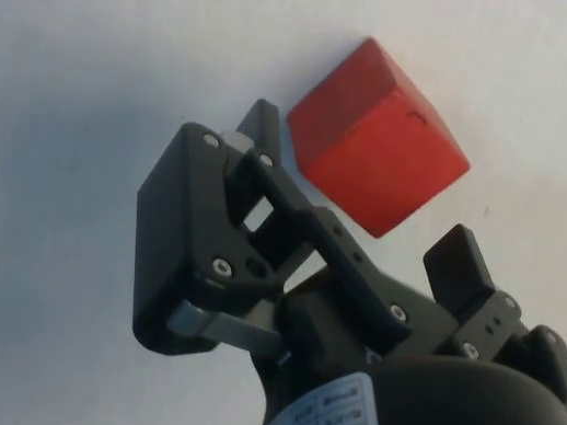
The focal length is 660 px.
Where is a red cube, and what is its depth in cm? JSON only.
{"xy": [377, 137], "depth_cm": 24.8}
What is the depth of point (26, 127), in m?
0.286
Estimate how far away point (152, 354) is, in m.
0.378
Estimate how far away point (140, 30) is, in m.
0.265
